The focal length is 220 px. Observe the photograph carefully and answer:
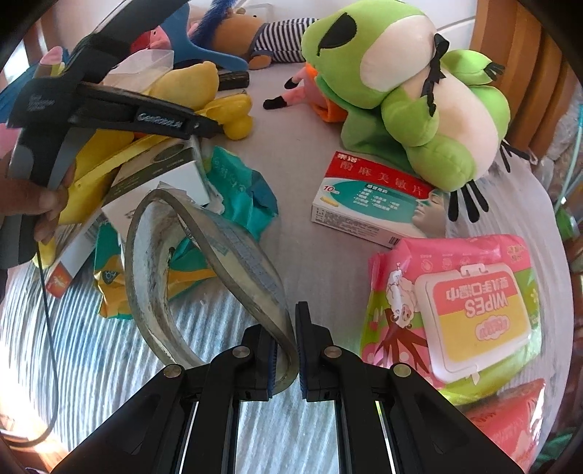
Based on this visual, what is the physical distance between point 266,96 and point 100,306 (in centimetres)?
34.4

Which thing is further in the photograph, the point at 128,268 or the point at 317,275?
the point at 317,275

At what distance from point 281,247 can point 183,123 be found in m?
0.110

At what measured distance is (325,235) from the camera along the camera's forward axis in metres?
0.165

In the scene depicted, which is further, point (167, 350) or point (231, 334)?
point (231, 334)

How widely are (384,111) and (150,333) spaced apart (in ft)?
0.741

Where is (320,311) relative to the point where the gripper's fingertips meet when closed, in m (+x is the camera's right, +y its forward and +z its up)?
(0.020, 0.009, -0.003)

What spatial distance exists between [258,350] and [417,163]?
0.179 meters

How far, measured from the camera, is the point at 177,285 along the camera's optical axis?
0.133 m

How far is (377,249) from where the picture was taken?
0.157 meters

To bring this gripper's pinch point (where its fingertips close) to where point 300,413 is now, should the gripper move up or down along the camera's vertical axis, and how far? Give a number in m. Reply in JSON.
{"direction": "down", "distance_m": 0.061}

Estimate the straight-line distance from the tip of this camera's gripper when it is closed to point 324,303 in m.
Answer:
0.026

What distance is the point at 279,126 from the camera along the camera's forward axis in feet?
0.790

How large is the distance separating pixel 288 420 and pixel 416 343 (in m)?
0.085

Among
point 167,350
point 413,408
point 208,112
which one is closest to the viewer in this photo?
point 413,408

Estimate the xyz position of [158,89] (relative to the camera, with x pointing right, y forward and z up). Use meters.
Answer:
(-0.136, 0.164, 0.170)

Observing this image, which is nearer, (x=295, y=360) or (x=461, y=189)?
(x=295, y=360)

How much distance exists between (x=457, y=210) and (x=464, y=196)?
0.057 feet

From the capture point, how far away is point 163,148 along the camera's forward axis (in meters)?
0.143

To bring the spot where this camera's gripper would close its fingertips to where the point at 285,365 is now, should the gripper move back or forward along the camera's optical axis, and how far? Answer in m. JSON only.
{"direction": "back", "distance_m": 0.032}

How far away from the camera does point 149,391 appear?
0.052 metres

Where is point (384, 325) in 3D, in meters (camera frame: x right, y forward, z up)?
(0.049, 0.101, -0.038)

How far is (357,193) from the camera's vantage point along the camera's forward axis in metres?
0.159

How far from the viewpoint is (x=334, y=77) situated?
0.463 ft

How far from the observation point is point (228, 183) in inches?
6.38

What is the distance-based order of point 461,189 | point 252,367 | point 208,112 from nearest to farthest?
point 252,367, point 461,189, point 208,112

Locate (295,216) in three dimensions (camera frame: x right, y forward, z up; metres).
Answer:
(0.006, 0.175, 0.026)
